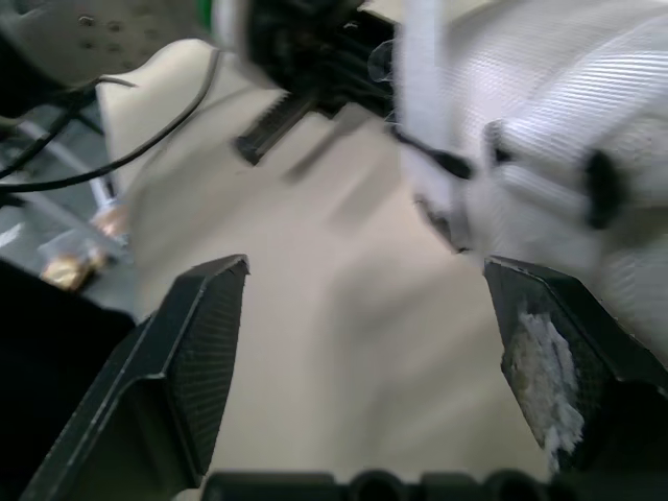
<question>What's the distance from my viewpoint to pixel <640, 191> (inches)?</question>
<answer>2.6 in</answer>
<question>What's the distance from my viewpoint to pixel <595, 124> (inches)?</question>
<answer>2.7 in</answer>
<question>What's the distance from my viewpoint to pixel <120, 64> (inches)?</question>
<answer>8.2 in</answer>
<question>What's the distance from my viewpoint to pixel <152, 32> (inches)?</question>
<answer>7.9 in</answer>
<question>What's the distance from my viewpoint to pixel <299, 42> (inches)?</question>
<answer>6.0 in</answer>
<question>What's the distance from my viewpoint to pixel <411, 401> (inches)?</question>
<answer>4.7 in</answer>
